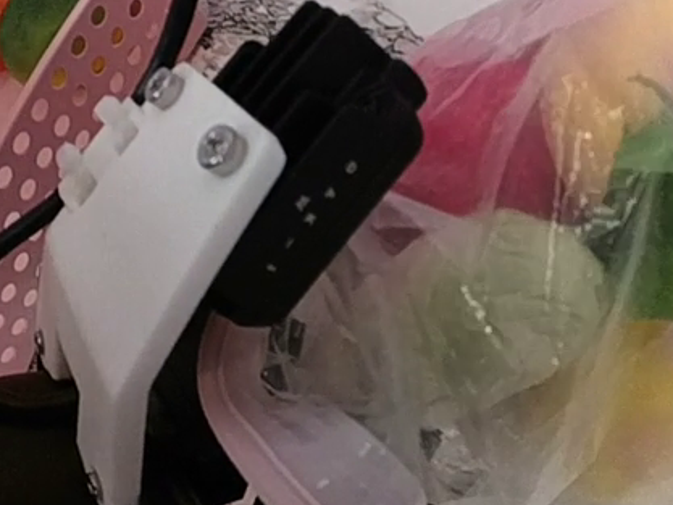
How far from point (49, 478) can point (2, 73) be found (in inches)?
12.35

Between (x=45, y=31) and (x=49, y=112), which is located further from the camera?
(x=45, y=31)

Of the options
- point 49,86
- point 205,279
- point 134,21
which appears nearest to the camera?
point 205,279

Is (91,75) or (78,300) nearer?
(78,300)

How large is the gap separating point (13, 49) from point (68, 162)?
20.5 cm

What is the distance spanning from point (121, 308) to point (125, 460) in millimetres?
26

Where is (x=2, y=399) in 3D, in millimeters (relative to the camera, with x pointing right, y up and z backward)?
(-65, -28, -92)

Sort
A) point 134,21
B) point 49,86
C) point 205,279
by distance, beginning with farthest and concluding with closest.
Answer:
point 134,21, point 49,86, point 205,279

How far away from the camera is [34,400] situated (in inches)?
3.76

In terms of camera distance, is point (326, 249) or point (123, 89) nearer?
point (326, 249)

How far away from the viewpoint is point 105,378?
0.256 feet

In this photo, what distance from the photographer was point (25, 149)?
0.632ft

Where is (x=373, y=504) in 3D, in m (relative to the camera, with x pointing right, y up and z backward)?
(0.005, -0.037, -0.076)

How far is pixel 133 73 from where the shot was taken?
23.4 cm

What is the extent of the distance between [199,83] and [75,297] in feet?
0.133

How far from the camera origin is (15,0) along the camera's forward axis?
9.68 inches

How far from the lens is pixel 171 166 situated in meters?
0.081

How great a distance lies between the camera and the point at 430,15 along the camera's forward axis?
9.67 inches

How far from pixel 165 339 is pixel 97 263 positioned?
0.065 ft

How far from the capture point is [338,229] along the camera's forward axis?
3.30 inches

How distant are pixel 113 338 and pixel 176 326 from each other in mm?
12

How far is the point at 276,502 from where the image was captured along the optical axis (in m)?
0.073

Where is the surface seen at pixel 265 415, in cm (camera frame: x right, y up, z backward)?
(-1.1, -2.5, -8.2)
